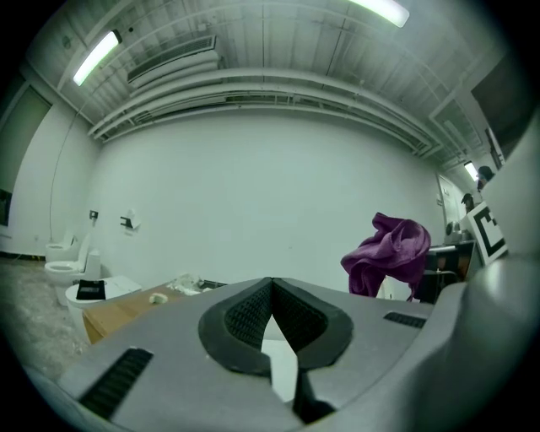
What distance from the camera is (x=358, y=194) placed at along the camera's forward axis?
104.9 centimetres

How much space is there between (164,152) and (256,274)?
5.191ft

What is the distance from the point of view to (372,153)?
3.714 ft

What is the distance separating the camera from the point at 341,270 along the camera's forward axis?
3.091 feet

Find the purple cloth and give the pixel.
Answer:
[389, 250]

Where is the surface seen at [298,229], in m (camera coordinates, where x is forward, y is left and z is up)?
(0.992, -0.227, -0.117)

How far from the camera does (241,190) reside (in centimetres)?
103.4

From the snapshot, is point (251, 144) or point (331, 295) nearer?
point (331, 295)

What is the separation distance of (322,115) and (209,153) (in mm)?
1324

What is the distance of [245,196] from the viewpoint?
102.6cm

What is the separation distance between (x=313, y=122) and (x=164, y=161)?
1.668 m

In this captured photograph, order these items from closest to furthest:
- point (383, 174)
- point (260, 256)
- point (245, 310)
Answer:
point (245, 310) → point (260, 256) → point (383, 174)

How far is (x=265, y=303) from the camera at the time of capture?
91 mm

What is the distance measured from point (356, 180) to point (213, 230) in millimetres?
1371

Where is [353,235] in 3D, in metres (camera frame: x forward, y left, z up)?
(0.990, -0.738, -0.181)

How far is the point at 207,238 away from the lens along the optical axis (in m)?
0.961

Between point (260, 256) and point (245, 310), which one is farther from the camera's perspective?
point (260, 256)

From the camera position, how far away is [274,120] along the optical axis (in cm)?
116.3
